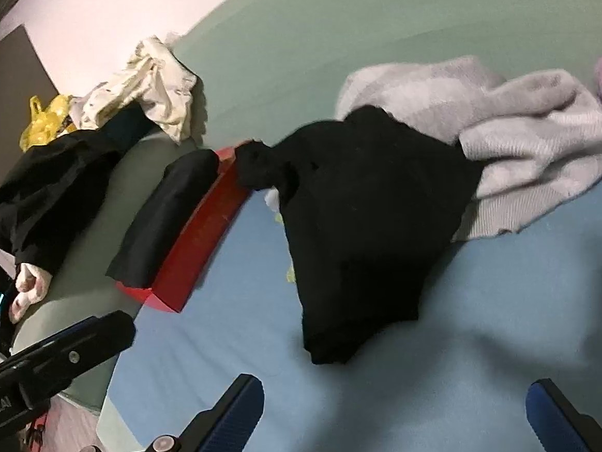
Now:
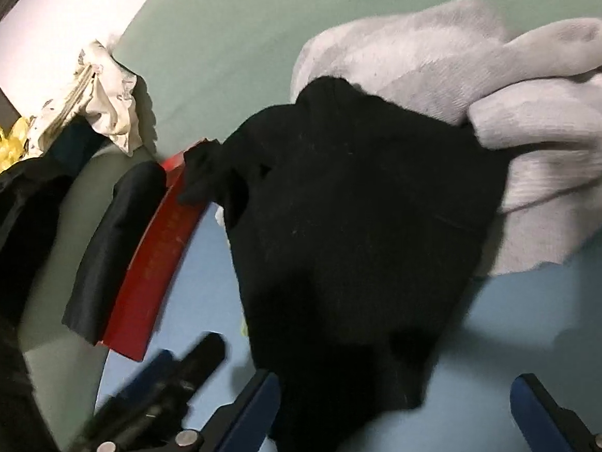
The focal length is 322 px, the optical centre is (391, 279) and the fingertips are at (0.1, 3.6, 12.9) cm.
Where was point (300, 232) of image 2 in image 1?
[357, 210]
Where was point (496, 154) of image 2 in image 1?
[474, 163]
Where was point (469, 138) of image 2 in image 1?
[458, 153]
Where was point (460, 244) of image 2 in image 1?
[447, 215]
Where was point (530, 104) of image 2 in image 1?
[497, 132]
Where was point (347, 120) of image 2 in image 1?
[388, 140]
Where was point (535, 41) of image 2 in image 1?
[507, 91]
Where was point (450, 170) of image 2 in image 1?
[444, 172]
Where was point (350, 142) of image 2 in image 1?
[391, 155]
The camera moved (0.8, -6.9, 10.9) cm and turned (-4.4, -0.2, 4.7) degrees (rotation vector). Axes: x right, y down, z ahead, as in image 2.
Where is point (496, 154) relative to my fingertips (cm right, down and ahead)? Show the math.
In image 1: (474, 163)
Lens distortion: noticeable, but triangulation still works here
Without the rotation = (474, 163) rotated by (4.4, 0.2, -4.7) degrees = (467, 127)
Parallax in x = 467 − 496 = -29 px
Pixels from centre = 467 − 391 = 76 px
Depth = (focal length × move right − pixels from centre × move ahead) ÷ parallax = (322 × 0.8 − 76 × 10.9) ÷ (-29) = (257.6 − 828.4) ÷ (-29) = -570.8 ÷ (-29) = 19.7 cm
Right of the camera ≈ 7.1 cm
Down from the camera ≈ -8.5 cm
From the fingertips = (right, down, depth) − fingertips = (7.1, -8.5, 19.7) − (0.1, 3.6, 12.9) = (7.0, -12.1, 6.8) cm
Between the fingers? no
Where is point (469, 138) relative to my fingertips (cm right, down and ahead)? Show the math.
In image 1: (458, 153)
Lens distortion: too large to triangulate
Depth by eye ≈ 19.4 cm
Right of the camera ≈ 5.1 cm
Down from the camera ≈ -9.4 cm
From the fingertips = (right, down, depth) − fingertips = (5.1, -9.4, 19.4) − (0.1, 3.6, 12.9) = (5.0, -13.0, 6.5) cm
Between the fingers? no
